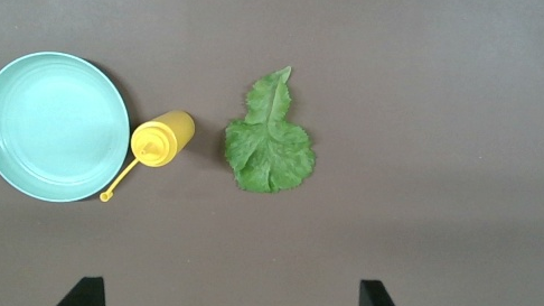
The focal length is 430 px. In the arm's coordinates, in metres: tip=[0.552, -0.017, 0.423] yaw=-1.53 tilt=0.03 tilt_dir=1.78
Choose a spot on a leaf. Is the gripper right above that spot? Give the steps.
Leaf: pixel (270, 157)
Spot straight below the gripper: (262, 139)
Offset right in the picture ≈ 0.010 m
Offset up in the picture ≈ -0.024 m
Picture right, in the arm's axes = (cos(yaw), sin(yaw)) = (cos(-1.53), sin(-1.53)) = (0.041, -0.999)
Picture up, in the arm's axes = (-sin(yaw), cos(yaw)) = (0.999, 0.041)
Move = offset right × picture right + offset up × picture up = 0.010 × (0.041, -0.999) + (-0.024) × (0.999, 0.041) = (-0.024, -0.011) m
Target = tip + move = (0.552, -0.017) + (-0.024, -0.011) = (0.528, -0.028) m
Length of the move = √((-0.024)² + (-0.011)²) = 0.026 m
Lined up (within 0.02 m)? 0.026 ≥ 0.02, so no
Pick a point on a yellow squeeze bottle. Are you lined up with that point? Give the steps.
Yellow squeeze bottle: pixel (158, 138)
Spot straight below the gripper: (262, 139)
Offset right in the picture ≈ -0.100 m
Offset up in the picture ≈ 0.021 m
Picture right, in the arm's axes = (cos(yaw), sin(yaw)) = (cos(-1.53), sin(-1.53)) = (0.041, -0.999)
Picture up, in the arm's axes = (-sin(yaw), cos(yaw)) = (0.999, 0.041)
Move = offset right × picture right + offset up × picture up = -0.100 × (0.041, -0.999) + 0.021 × (0.999, 0.041) = (0.017, 0.101) m
Target = tip + move = (0.552, -0.017) + (0.017, 0.101) = (0.569, 0.084) m
Length of the move = √(0.017² + 0.101²) = 0.102 m
Lined up (within 0.02 m)? 0.102 ≥ 0.02, so no
